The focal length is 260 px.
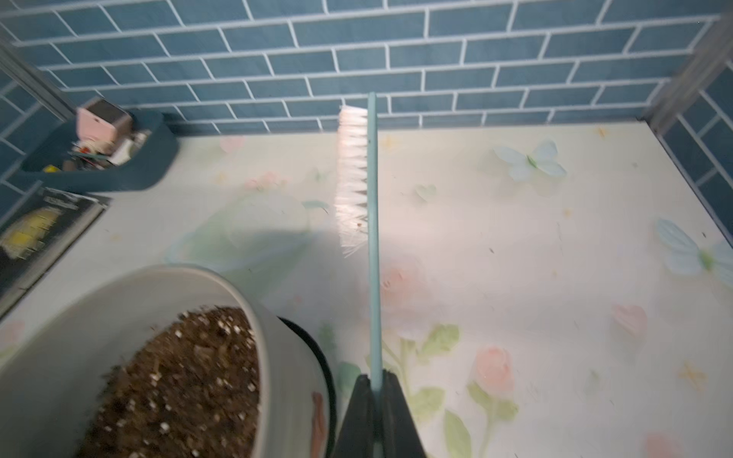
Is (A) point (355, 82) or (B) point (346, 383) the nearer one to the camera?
(B) point (346, 383)

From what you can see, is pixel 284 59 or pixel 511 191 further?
pixel 284 59

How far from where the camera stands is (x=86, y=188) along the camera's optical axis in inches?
19.65

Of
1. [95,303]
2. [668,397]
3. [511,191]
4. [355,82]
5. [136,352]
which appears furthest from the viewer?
[355,82]

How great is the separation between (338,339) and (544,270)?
28.6cm

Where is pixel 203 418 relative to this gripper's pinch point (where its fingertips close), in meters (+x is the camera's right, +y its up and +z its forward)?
(-0.138, -0.090, 0.117)

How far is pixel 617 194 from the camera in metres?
0.396

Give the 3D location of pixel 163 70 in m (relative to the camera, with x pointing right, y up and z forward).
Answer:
(-0.412, 0.311, 0.514)

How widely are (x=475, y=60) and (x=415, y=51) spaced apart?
0.102 metres

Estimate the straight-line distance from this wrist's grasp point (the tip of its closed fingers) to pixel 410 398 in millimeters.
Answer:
228

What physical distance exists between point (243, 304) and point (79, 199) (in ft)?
1.885

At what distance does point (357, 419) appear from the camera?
0.234 ft

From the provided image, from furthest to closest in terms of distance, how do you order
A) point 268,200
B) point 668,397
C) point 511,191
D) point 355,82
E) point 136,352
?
1. point 355,82
2. point 268,200
3. point 511,191
4. point 668,397
5. point 136,352

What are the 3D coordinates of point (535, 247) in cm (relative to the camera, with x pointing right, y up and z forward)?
(23.4, -1.4, 36.2)

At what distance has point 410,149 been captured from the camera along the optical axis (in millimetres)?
491

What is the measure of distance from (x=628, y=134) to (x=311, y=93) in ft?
1.964

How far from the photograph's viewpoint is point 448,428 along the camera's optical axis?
26.9 cm

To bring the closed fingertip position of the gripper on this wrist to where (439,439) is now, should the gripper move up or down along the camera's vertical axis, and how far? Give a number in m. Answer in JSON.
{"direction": "down", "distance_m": 0.144}

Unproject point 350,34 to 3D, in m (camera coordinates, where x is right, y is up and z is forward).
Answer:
(-0.032, 0.325, 0.443)

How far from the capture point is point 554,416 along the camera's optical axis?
26.6 cm

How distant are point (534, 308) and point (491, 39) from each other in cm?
38.9

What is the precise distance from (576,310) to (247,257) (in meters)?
0.455

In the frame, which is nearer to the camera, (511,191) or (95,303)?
(95,303)

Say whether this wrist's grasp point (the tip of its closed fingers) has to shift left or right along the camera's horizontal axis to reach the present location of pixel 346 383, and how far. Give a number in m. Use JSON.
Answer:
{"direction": "left", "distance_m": 0.027}

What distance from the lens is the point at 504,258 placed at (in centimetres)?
35.9

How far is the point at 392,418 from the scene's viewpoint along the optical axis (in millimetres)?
71

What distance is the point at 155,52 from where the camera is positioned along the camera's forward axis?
0.488m
